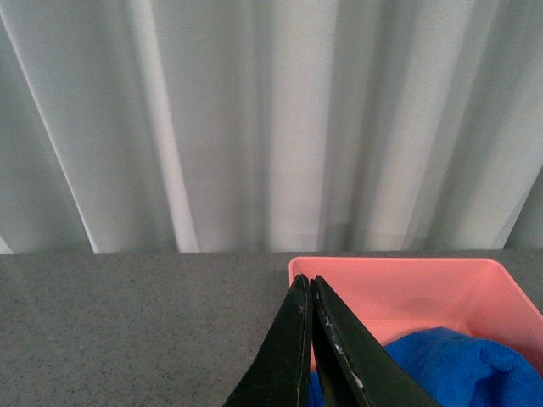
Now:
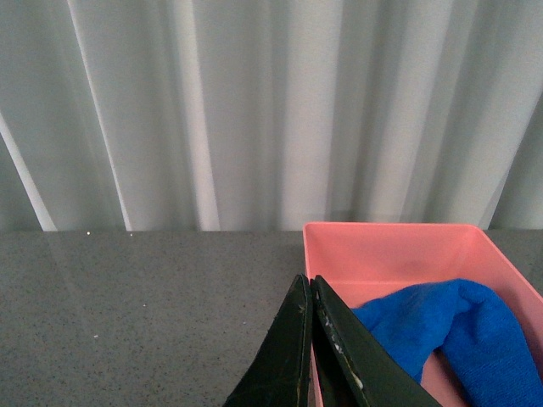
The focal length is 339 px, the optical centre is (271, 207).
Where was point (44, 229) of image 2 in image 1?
out of view
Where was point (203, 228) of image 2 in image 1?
[179, 249]
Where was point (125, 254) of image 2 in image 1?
[88, 284]
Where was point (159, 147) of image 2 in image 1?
[124, 160]
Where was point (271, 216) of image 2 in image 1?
[257, 234]
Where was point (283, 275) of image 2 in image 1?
[269, 310]
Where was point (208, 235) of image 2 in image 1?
[185, 258]
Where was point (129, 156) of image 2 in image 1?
[87, 171]
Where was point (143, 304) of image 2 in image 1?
[102, 352]
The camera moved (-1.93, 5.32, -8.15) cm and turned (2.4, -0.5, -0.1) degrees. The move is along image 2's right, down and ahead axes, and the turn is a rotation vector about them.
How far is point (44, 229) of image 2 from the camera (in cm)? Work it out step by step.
Same point in image 1: out of view, so can't triangulate
Estimated depth: about 63.5 cm
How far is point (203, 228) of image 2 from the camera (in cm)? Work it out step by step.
Same point in image 1: (179, 249)
Lens distortion: small
With the camera's turn undone = (179, 249) rotated by (-2.4, 0.5, 0.1) degrees = (182, 263)
Disparity in y = 263 - 228 = 35 px
Pixels from centre = 263 - 207 = 56 px
Depth = (focal length * move down - pixels from centre * move ahead) / disparity = (339 * 5.32 - 56 * (-8.15)) / 35 = (1803.48 - (-456.4)) / 35 = 2259.88 / 35 = 64.6 cm
